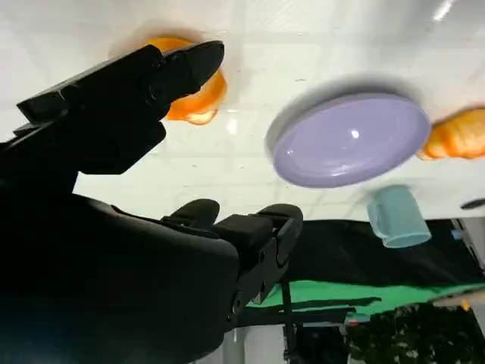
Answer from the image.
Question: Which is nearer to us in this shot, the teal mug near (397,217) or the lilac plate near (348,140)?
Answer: The lilac plate

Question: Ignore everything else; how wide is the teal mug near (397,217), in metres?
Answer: ~0.095 metres

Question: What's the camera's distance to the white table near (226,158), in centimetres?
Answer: ~42.2 centimetres

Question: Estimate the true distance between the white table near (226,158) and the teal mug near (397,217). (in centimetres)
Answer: ~32.5 centimetres

